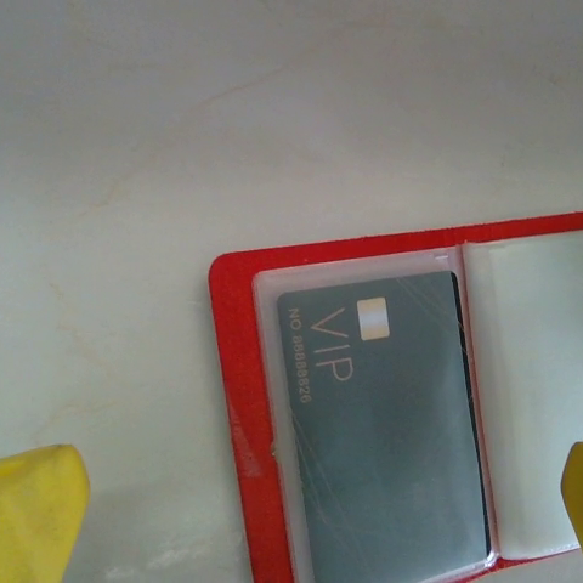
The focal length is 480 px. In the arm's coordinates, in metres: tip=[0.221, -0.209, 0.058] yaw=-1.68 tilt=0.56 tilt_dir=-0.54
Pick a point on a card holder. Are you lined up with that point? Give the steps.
Card holder: at (233, 400)
Where the gripper would land: (291, 431)
Error right in the picture ~ -0.015 m
Error up in the picture ~ 0.007 m
Picture right, in the arm's axes = (cos(yaw), sin(yaw)) = (cos(-1.68), sin(-1.68)) = (-0.109, -0.994)
Picture up, in the arm's axes = (-sin(yaw), cos(yaw)) = (0.994, -0.109)
Move = error right * picture right + error up * picture up = -0.015 * (-0.109, -0.994) + 0.007 * (0.994, -0.109) = (0.009, 0.014) m
Goal = tip + move = (0.221, -0.209) + (0.009, 0.014) = (0.230, -0.195) m
Length of the move = sqrt(0.009**2 + 0.014**2) = 0.017 m
Lined up (within 0.02 m)? 0.017 < 0.02, so yes
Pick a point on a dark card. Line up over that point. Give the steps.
Dark card: at (375, 414)
Where the gripper would land: (291, 431)
Error right in the picture ~ 0.023 m
Error up in the picture ~ 0.003 m
Picture right, in the arm's axes = (cos(yaw), sin(yaw)) = (cos(-1.68), sin(-1.68)) = (-0.109, -0.994)
Picture up, in the arm's axes = (-sin(yaw), cos(yaw)) = (0.994, -0.109)
Move = error right * picture right + error up * picture up = 0.023 * (-0.109, -0.994) + 0.003 * (0.994, -0.109) = (0.000, -0.023) m
Goal = tip + move = (0.221, -0.209) + (0.000, -0.023) = (0.221, -0.232) m
Length of the move = sqrt(0.000**2 + (-0.023)**2) = 0.023 m
Lined up before the move (within 0.02 m)? 0.023 >= 0.02, so no
